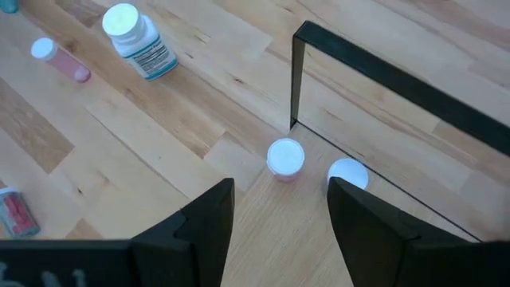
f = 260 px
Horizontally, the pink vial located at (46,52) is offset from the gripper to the left.
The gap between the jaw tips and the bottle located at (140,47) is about 25.2cm.
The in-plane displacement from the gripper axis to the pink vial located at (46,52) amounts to 24.9cm to the left and 5.2cm up.
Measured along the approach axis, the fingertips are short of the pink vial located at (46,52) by 21.1cm.
